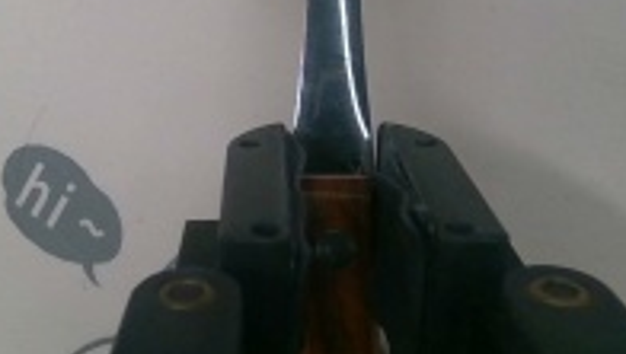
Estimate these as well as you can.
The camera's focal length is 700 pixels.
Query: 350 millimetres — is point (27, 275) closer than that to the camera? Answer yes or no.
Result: Yes.
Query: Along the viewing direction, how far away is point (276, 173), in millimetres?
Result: Roughly 87 millimetres.
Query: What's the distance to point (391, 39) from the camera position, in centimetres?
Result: Roughly 13.2 centimetres.
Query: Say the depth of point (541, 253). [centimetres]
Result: Roughly 12.3 centimetres.
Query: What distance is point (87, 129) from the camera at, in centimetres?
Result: Roughly 14.3 centimetres.
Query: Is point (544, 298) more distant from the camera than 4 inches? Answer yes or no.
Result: No.
